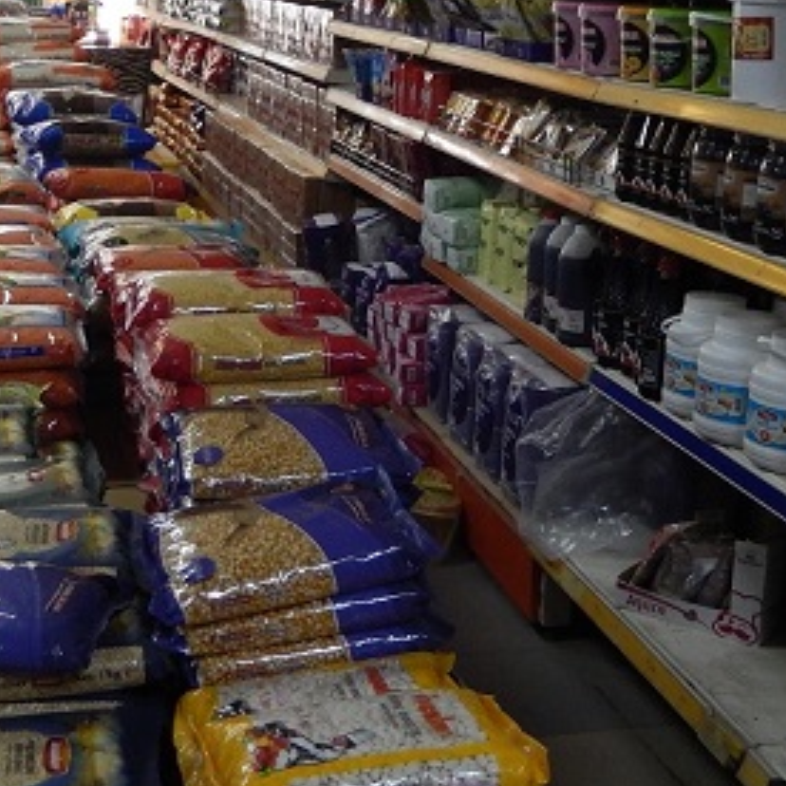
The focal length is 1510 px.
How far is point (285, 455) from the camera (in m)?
2.24
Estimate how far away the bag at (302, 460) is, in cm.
229.1
